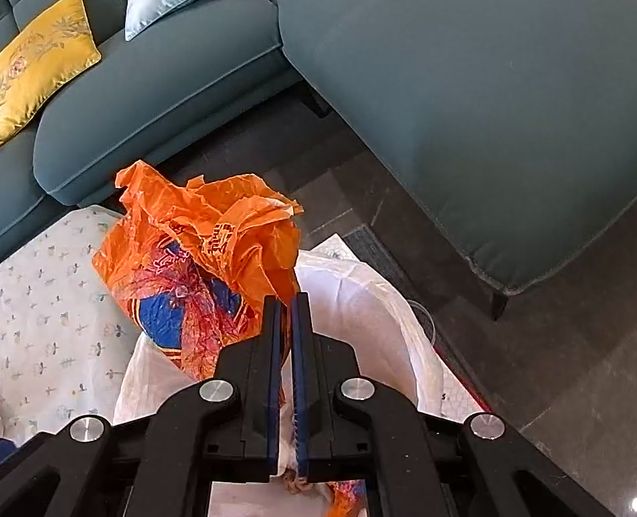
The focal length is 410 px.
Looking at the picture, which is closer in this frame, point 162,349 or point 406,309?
point 162,349

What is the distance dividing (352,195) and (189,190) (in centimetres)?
80.1

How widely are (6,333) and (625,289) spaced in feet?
3.392

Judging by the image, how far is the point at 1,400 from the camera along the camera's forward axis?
375 mm

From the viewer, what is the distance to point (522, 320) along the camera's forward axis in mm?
697

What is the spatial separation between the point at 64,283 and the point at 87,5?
3.608ft

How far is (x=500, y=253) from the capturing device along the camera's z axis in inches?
16.73

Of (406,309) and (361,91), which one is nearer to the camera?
(406,309)

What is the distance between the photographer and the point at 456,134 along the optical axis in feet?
1.511

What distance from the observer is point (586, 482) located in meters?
0.509

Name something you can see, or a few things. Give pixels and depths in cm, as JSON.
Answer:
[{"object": "orange plastic bag", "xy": [198, 253], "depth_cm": 16.5}]

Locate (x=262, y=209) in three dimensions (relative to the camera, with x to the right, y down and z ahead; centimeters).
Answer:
(-2.1, -1.9, 15.6)

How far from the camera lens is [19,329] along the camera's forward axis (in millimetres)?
430

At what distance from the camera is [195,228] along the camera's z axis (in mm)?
165

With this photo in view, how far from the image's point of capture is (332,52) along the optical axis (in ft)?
2.118

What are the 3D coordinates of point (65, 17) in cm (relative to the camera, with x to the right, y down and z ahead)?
(-75.4, -70.4, 91.5)

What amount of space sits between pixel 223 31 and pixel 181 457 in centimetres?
95.3

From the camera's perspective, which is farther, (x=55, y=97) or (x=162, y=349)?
(x=55, y=97)
